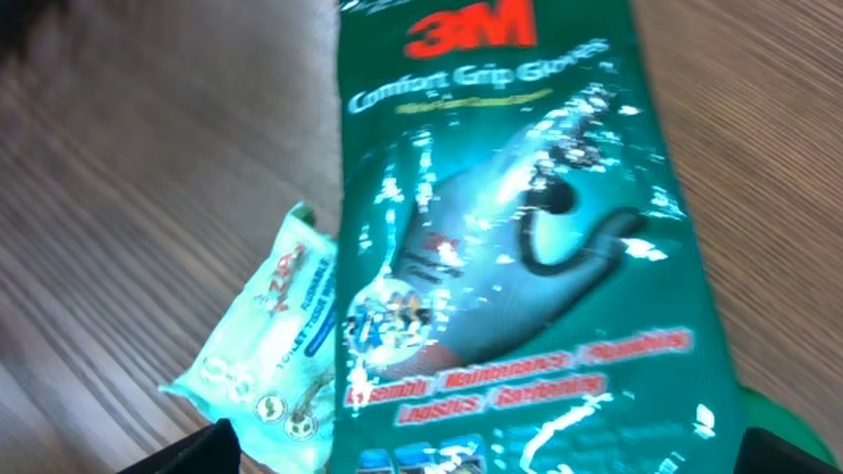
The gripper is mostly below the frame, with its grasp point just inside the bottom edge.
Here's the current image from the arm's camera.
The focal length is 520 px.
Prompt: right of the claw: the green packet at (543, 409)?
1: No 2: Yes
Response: 2: Yes

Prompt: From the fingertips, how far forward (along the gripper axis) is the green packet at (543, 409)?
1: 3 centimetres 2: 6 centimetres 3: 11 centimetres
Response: 2: 6 centimetres

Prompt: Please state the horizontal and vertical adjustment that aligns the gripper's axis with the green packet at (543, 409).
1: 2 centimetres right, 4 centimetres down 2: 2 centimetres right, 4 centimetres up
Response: 1: 2 centimetres right, 4 centimetres down

